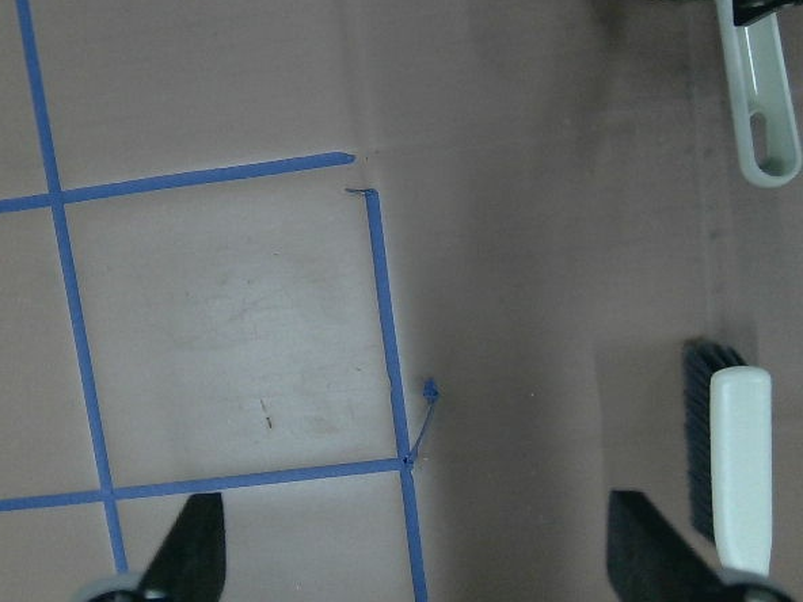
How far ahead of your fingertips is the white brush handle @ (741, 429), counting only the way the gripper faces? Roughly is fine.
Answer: The white brush handle @ (741, 429): 25 cm.
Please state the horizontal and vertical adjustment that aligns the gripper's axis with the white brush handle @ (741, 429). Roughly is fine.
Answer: Shift 23 cm right and 7 cm down.
